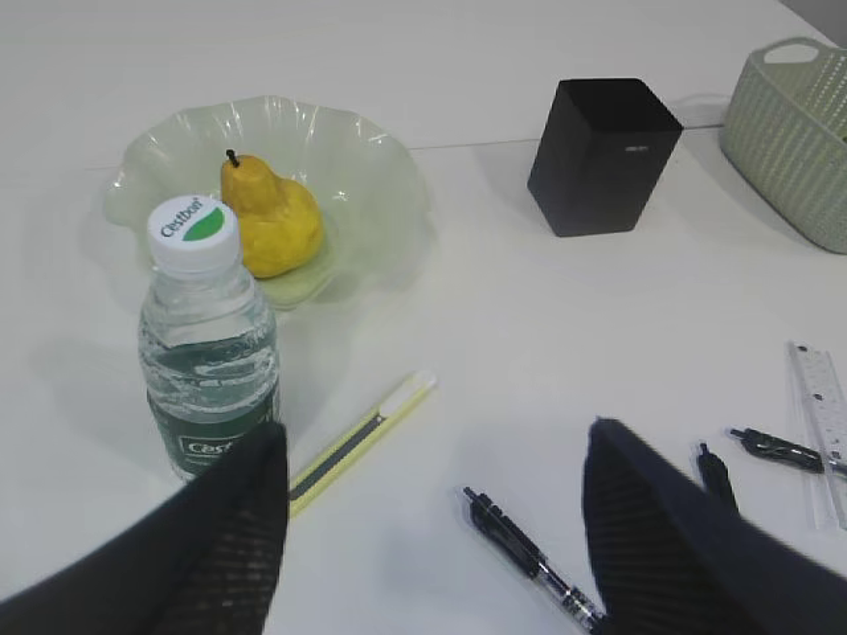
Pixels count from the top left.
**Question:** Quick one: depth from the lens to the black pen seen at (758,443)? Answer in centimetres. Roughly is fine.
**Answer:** 42cm

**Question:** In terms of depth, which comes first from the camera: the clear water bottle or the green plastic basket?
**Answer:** the clear water bottle

